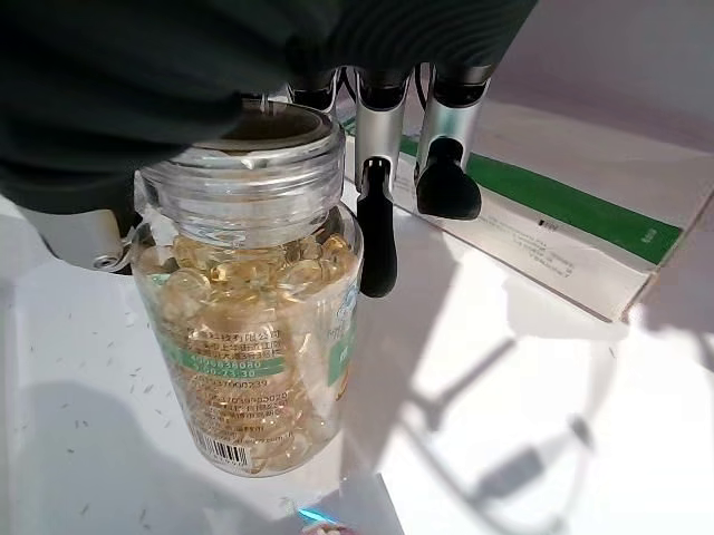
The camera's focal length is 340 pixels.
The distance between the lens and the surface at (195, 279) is 7.5 centimetres.
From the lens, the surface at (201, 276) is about 7.5 centimetres away.
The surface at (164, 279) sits 7.5 centimetres from the camera.
